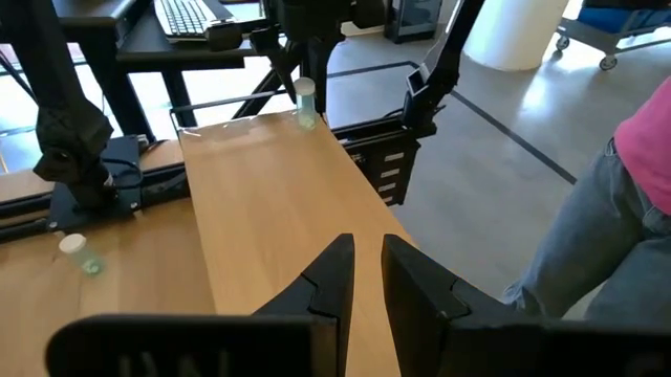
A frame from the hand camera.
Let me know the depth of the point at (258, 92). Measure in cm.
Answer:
It's 50.1 cm away.
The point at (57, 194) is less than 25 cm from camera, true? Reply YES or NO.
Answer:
NO
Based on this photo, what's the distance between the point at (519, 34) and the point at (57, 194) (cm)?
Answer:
That's roughly 328.5 cm.
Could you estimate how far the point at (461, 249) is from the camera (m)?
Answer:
I'd estimate 1.569 m.
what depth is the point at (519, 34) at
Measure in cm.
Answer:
It's about 281.1 cm away.
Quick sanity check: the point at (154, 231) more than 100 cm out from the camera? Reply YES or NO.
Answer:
NO
